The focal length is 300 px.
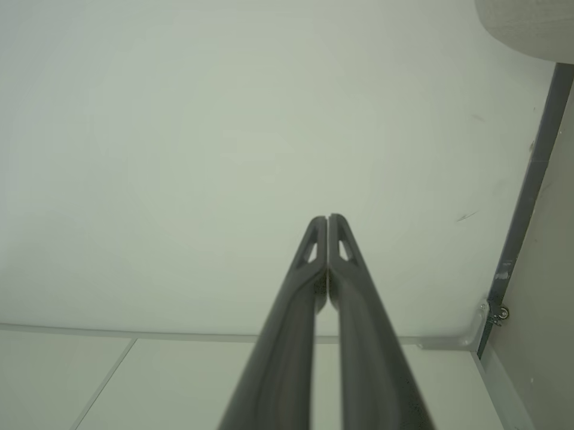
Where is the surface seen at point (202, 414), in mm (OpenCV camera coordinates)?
(-234, 553, 797)

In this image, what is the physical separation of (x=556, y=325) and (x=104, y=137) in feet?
3.889

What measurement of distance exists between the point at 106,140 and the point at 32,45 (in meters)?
0.226

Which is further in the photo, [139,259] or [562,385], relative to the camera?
[139,259]

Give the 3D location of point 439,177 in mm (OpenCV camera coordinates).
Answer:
(386, -97, 727)

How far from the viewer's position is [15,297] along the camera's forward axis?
1.105 m

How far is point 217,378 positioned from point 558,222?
3.330 feet

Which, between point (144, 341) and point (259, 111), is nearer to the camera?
point (259, 111)

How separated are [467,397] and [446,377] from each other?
0.078 meters

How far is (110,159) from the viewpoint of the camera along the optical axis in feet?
2.592

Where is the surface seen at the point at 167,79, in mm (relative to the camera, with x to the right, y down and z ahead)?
(-254, -291, 684)

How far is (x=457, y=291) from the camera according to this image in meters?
0.885

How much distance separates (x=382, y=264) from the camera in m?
0.872

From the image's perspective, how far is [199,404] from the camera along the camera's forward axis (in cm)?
82.3

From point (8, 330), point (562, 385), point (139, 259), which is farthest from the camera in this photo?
point (8, 330)

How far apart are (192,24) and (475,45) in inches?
22.43

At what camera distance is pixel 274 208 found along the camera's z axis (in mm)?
817

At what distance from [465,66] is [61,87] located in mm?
883

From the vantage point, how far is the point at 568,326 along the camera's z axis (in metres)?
0.592

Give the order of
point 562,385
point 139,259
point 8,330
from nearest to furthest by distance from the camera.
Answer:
point 562,385 → point 139,259 → point 8,330

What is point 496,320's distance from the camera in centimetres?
84.0

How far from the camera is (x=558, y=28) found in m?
0.251

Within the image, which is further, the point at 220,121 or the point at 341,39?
the point at 220,121
